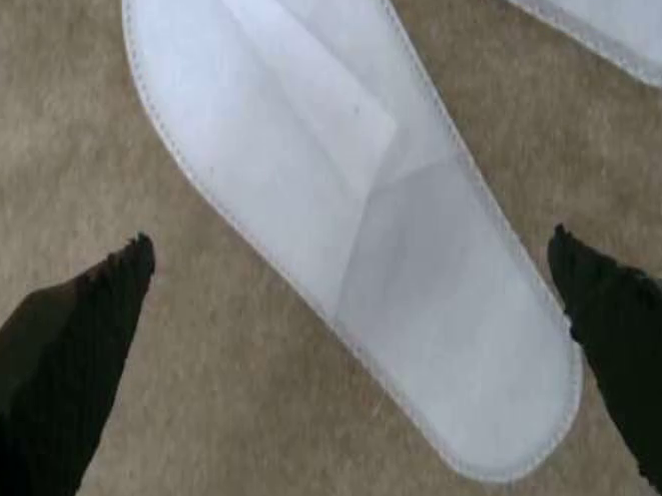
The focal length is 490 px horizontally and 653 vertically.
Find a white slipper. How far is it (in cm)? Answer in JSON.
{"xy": [285, 88], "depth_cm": 22.9}
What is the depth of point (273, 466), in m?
0.28
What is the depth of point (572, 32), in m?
0.22
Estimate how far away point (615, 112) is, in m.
0.23
